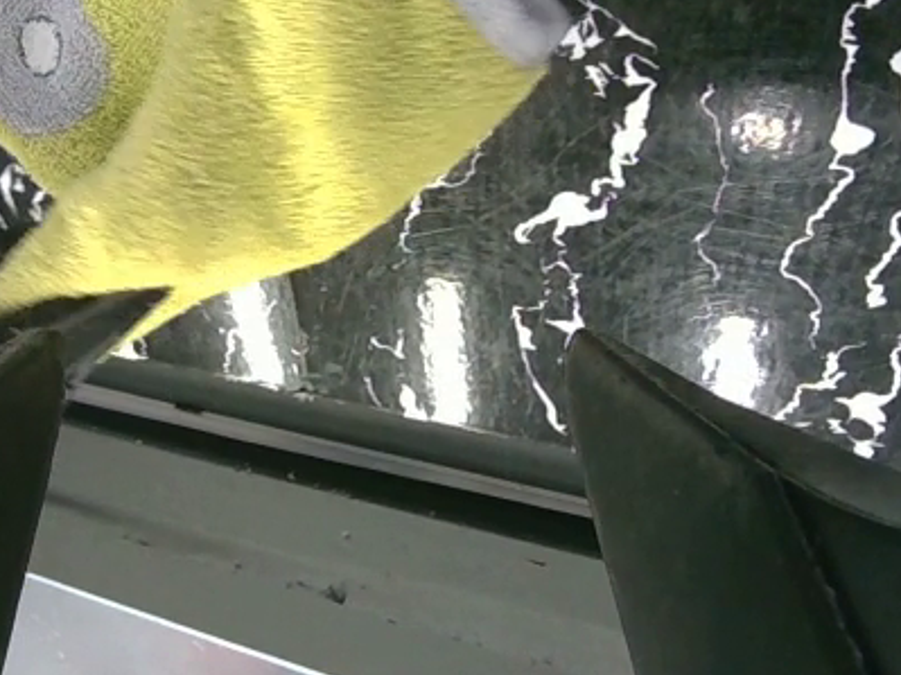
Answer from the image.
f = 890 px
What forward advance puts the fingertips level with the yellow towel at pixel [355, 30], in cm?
Approx. 4.1 centimeters.
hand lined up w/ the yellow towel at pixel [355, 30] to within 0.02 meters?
Nope
